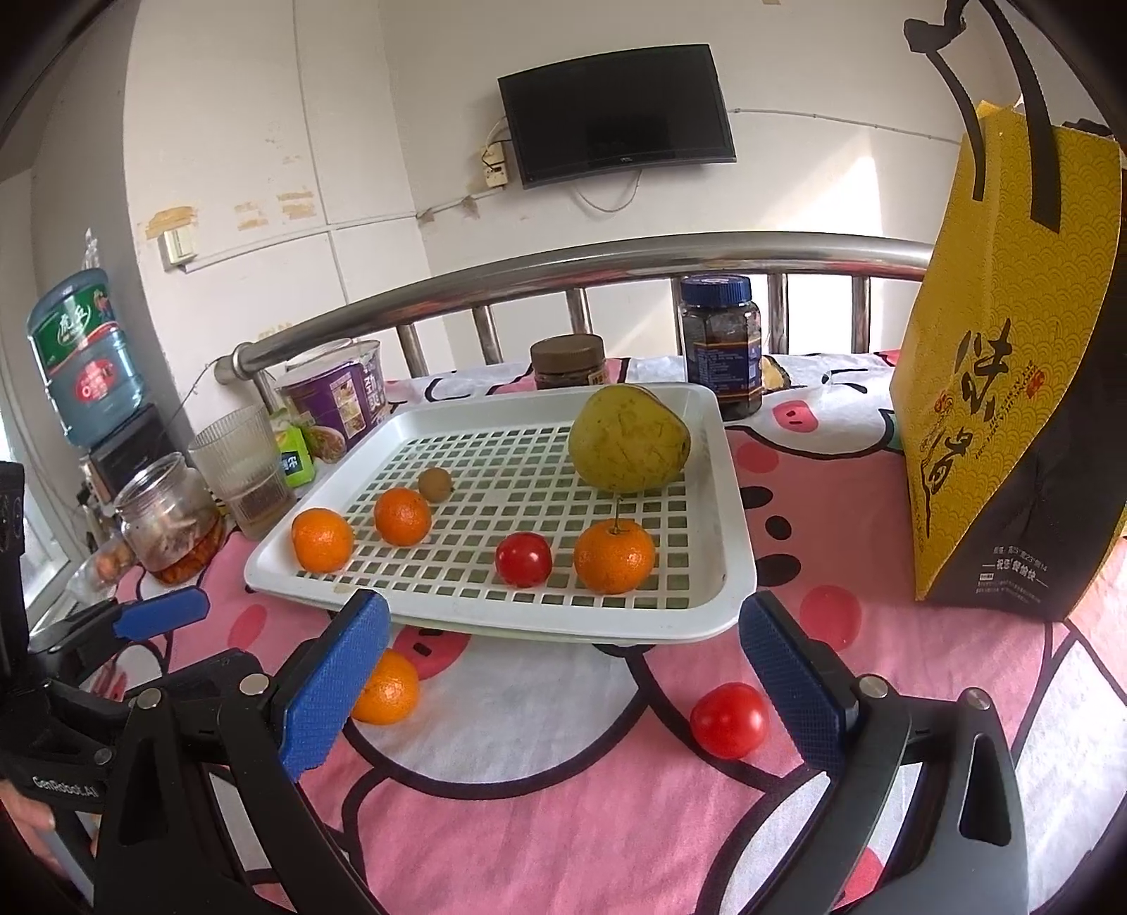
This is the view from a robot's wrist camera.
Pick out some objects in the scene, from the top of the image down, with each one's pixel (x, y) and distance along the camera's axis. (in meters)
glass jar blue lid: [706, 290]; 0.311 m
jar with brown lid: [575, 360]; 0.378 m
purple instant noodle bucket: [337, 394]; 0.392 m
green pear: [623, 439]; 0.240 m
clear ribbed glass cup: [237, 455]; 0.287 m
white plastic tray: [506, 456]; 0.348 m
small brown fruit: [435, 484]; 0.301 m
orange tangerine: [402, 516]; 0.251 m
orange tangerine: [322, 538]; 0.240 m
orange tangerine: [611, 557]; 0.192 m
red cherry tomato: [523, 559]; 0.211 m
orange tangerine: [390, 694]; 0.160 m
red cherry tomato: [730, 721]; 0.129 m

